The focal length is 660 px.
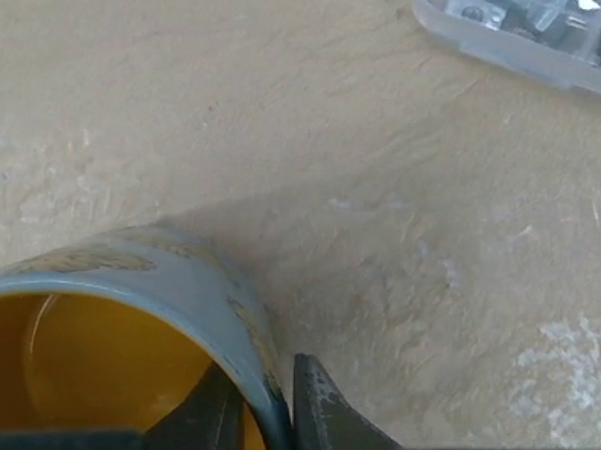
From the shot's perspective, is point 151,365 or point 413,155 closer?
point 151,365

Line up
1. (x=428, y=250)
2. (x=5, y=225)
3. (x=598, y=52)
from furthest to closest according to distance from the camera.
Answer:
(x=5, y=225) > (x=428, y=250) > (x=598, y=52)

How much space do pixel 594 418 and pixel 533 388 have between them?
20mm

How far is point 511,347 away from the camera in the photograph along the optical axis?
8.50 inches

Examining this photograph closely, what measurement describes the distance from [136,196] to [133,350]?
0.09 meters

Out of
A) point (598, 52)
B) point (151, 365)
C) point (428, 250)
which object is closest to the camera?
point (151, 365)

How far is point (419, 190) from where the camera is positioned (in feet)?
0.72

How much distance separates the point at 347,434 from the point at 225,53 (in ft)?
0.55

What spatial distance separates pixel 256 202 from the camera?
0.23 metres

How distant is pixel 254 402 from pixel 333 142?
131 millimetres

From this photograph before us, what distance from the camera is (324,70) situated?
225 millimetres

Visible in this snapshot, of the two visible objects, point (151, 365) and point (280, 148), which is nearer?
point (151, 365)

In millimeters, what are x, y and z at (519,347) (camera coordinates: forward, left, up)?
(215, -70, -39)

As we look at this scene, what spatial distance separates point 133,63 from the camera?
0.24 metres

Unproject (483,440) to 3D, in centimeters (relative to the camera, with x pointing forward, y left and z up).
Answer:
(21.8, -5.9, -7.0)

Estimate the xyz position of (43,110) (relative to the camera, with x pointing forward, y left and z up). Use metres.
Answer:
(0.244, 0.097, 0.043)

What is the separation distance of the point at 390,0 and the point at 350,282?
96 mm

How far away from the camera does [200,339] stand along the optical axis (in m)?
0.11

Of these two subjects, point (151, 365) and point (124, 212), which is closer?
point (151, 365)

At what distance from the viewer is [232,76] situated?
231 millimetres

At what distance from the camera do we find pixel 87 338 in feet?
0.51

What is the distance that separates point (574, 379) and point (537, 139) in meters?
0.08

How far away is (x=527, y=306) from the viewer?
215mm
